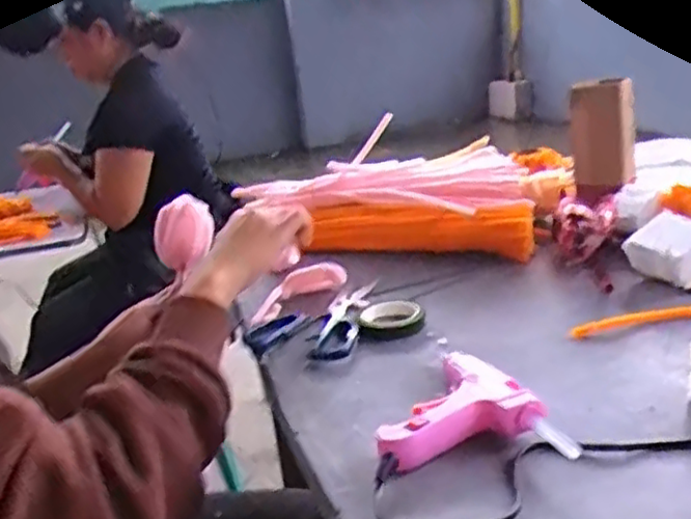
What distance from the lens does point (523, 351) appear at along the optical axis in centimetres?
56.0

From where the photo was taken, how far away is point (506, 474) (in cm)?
41.2

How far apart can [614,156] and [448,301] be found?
254mm

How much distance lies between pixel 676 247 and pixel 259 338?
1.218ft

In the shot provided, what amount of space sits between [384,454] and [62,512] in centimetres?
20.1

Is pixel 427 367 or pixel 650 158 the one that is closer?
pixel 427 367

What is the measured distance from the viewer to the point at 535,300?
2.241ft

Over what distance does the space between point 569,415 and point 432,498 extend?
0.116 m

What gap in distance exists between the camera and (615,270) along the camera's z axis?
67.6 cm

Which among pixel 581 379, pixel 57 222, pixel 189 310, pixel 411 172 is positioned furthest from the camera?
pixel 57 222

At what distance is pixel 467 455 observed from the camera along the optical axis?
43.3 centimetres

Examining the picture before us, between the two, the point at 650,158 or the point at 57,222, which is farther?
the point at 57,222

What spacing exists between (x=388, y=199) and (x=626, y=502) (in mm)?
454

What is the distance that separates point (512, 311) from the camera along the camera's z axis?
65.8 centimetres

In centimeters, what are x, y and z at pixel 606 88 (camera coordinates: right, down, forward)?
(27.7, -18.1, 74.0)

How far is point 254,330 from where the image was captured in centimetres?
62.5

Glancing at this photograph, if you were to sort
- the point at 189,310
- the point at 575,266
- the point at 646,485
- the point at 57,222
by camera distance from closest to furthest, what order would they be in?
the point at 646,485, the point at 189,310, the point at 575,266, the point at 57,222

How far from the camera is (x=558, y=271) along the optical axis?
2.392ft

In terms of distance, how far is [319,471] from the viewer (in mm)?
439

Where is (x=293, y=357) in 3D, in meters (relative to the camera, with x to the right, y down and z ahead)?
(-0.044, 0.083, 0.591)

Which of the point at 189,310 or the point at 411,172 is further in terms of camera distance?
the point at 411,172

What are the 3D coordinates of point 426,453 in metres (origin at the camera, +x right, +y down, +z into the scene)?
(0.050, 0.118, 0.424)

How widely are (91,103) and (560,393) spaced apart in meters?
1.380
